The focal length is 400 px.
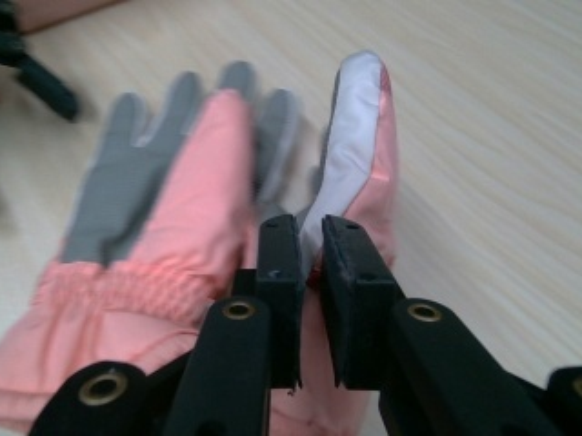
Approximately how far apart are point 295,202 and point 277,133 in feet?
0.173

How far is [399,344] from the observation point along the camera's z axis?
65mm

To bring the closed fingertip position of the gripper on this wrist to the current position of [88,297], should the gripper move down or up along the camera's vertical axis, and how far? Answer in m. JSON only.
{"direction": "down", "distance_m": 0.026}

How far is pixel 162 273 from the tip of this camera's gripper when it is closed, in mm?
77

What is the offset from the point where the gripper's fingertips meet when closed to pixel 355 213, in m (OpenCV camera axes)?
(0.016, -0.008, 0.004)

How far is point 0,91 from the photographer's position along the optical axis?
265 millimetres

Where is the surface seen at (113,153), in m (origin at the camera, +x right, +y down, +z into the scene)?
(-0.098, -0.036, 0.213)

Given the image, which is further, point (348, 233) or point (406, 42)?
point (406, 42)

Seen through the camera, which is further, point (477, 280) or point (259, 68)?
point (259, 68)

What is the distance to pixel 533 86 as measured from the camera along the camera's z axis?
0.954 feet

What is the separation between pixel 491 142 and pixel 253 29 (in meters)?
0.194

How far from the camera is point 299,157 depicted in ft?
0.809

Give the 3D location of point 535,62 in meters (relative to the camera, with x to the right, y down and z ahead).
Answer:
(0.183, -0.116, 0.304)

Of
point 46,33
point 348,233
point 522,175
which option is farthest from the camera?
point 46,33

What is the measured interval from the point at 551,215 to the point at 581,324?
0.207 feet

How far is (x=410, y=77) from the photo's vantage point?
0.289m

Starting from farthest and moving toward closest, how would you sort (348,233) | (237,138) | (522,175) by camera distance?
(522,175) → (237,138) → (348,233)

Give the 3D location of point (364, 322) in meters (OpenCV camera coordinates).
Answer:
(0.013, 0.019, 0.074)

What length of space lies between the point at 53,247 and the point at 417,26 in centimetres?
30.7

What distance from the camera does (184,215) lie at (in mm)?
177

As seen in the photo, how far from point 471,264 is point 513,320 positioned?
33 millimetres

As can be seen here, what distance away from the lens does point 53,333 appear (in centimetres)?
14.3

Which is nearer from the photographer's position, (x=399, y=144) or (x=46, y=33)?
(x=399, y=144)

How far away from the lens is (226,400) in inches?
1.93

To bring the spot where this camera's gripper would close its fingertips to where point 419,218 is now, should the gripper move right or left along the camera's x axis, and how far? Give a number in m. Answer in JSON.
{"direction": "right", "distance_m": 0.071}

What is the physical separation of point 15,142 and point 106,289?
0.500 ft

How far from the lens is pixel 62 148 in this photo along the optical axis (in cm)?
24.2
